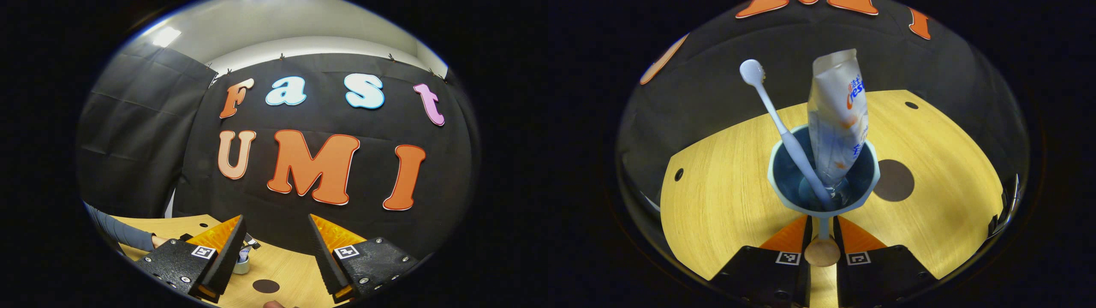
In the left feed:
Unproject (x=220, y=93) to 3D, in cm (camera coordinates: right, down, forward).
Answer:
(-41.5, -54.6, 85.9)

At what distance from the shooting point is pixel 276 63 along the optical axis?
69.2 cm

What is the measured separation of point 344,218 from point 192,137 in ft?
3.288

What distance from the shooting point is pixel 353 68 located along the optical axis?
432mm

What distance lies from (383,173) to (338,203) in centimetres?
19.8

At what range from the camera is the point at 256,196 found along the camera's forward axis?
0.598 meters

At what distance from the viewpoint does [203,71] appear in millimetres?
832

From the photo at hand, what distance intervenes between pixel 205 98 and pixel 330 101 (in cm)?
88.8

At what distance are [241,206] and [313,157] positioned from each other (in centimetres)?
45.2

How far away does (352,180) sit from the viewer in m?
0.403

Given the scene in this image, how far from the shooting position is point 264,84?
684 millimetres

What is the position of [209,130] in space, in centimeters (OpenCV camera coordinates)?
(-44.0, -20.3, 81.2)

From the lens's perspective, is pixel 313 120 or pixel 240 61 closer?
pixel 313 120

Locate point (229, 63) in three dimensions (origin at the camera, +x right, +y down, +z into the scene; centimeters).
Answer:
(-44.4, -102.2, 95.2)

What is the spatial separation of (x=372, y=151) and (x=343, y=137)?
0.120 metres

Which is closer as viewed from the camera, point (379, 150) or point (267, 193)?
point (379, 150)

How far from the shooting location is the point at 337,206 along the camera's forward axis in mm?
421

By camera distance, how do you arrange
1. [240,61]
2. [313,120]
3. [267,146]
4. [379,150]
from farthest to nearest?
[240,61] → [267,146] → [313,120] → [379,150]

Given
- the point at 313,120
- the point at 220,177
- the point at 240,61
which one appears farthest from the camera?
the point at 240,61

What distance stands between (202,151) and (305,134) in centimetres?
66.3

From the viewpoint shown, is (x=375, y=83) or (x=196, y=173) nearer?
(x=375, y=83)

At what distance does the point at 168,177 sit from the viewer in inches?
28.06

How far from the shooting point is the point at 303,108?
53.3 cm
